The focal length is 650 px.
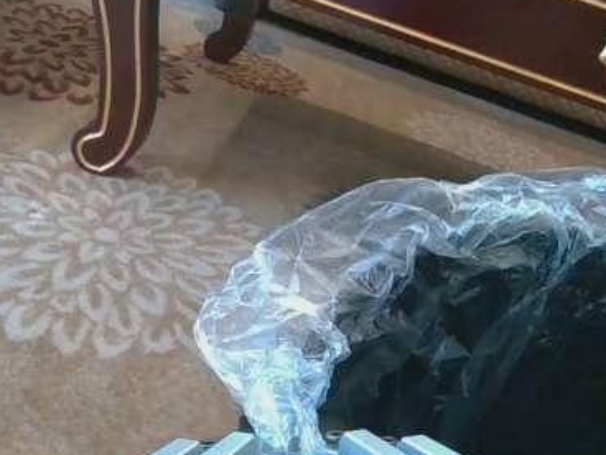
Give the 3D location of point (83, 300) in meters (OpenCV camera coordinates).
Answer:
(-0.235, 0.078, 0.673)

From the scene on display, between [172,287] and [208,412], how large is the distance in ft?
0.63

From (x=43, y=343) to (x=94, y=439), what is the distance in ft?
0.41

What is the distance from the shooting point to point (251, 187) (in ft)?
3.39

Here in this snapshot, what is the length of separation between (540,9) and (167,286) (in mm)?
520

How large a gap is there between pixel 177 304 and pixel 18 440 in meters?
0.25

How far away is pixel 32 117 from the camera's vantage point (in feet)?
3.27

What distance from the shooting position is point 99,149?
89.7 centimetres

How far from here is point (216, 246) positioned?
0.85 meters

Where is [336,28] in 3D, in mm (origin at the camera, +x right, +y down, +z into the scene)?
(96, -584, 1979)

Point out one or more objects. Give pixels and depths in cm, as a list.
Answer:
- curved table leg (125,53): 83.5 cm

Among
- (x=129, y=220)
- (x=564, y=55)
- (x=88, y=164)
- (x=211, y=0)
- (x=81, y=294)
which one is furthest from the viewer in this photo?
(x=211, y=0)

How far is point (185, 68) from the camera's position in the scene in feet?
4.68

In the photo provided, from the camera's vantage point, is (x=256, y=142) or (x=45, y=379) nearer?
(x=45, y=379)

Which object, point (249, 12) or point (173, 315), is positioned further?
point (249, 12)

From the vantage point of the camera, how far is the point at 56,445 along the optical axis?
0.51m

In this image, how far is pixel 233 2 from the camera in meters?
1.48

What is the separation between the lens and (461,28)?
30.48 inches
